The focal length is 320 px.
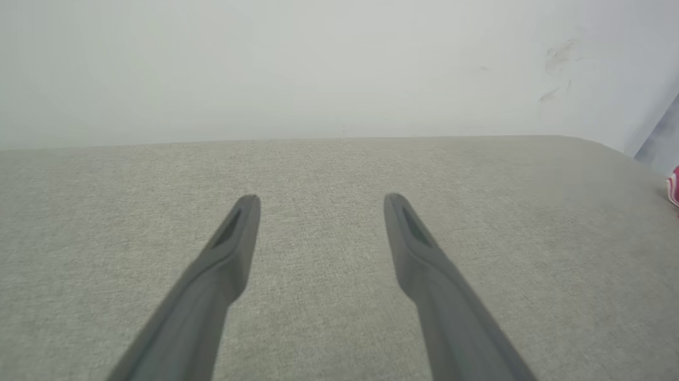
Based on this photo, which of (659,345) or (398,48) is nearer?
(659,345)

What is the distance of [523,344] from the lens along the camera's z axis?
7.74 inches

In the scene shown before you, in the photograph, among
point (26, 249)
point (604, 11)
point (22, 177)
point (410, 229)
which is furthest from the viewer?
point (604, 11)

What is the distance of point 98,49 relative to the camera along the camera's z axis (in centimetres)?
41.7

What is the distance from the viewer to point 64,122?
45.4 centimetres

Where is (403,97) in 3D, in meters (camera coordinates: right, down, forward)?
(0.121, -0.178, 0.598)

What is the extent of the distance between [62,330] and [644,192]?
583mm

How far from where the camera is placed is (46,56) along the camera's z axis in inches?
15.83

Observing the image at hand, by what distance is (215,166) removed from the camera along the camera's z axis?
0.323m

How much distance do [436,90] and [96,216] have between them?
1.864ft

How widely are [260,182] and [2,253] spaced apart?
0.189 m

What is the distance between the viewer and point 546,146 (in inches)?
18.61

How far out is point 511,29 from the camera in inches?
22.90

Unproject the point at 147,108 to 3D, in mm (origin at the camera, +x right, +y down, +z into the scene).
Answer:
(-299, -128, 478)

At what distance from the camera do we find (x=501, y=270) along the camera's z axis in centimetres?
24.4

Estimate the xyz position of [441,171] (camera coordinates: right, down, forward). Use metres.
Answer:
(0.116, -0.023, 0.362)

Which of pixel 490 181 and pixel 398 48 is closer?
pixel 490 181

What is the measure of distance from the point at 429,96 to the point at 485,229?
1.310 ft

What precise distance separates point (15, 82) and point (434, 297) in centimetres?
60.4

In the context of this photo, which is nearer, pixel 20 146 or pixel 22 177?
pixel 22 177

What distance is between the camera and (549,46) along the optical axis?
2.062ft

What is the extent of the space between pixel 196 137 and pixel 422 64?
0.419 meters

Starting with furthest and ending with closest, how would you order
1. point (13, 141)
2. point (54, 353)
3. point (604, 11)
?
1. point (604, 11)
2. point (13, 141)
3. point (54, 353)
